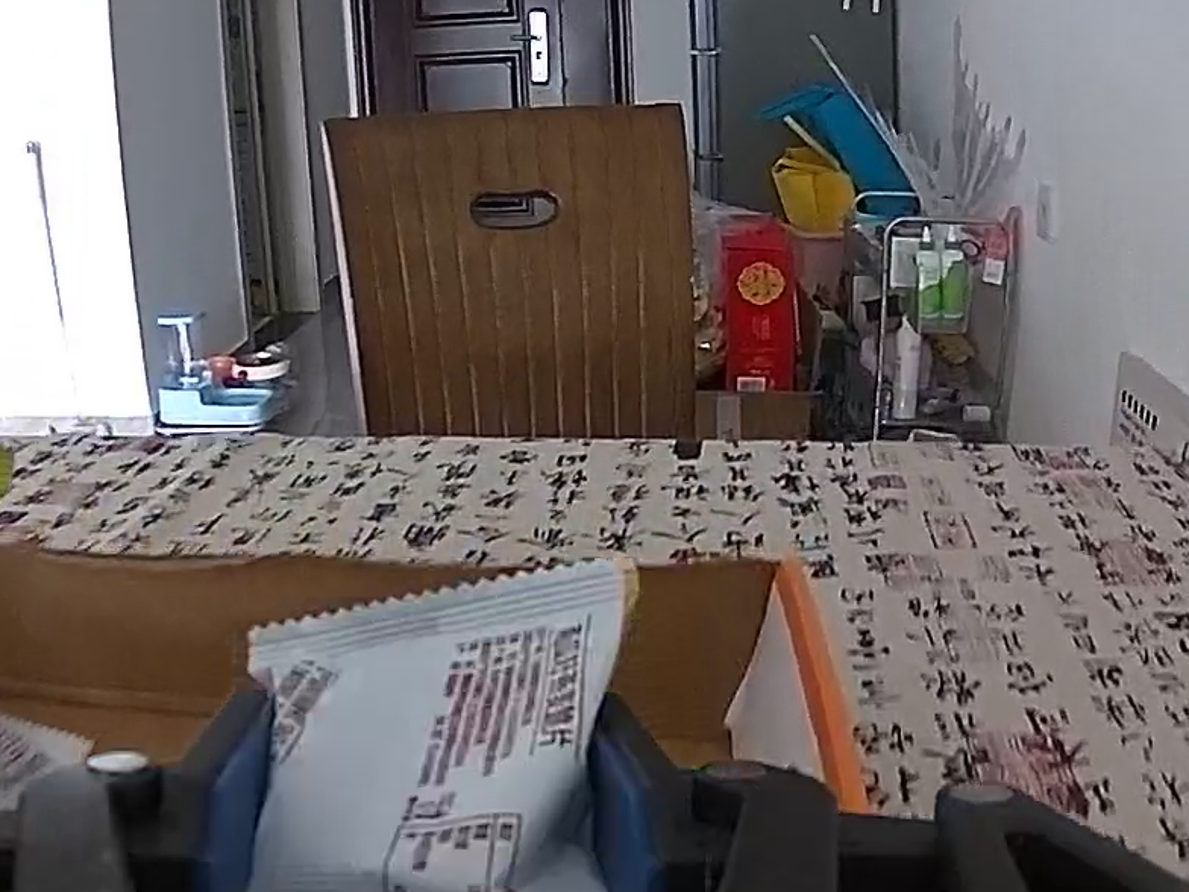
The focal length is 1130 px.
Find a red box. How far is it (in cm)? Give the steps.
Position in the image: (757, 251)
Edges: (758, 216), (762, 387)
Size in the image = √((762 − 758)² + (387 − 216)²) = 171 px
Physical size ≈ 29.9 cm
Distance = focal length × physical size / size in the image = 1130 × 29.9 / 171 = 197.6 cm
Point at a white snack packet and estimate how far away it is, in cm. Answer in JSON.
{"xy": [420, 886], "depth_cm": 11.3}
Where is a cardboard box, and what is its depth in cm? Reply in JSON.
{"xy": [108, 647], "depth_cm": 40.8}
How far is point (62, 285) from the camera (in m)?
2.839
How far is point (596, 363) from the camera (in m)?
1.205
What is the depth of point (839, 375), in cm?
210.1
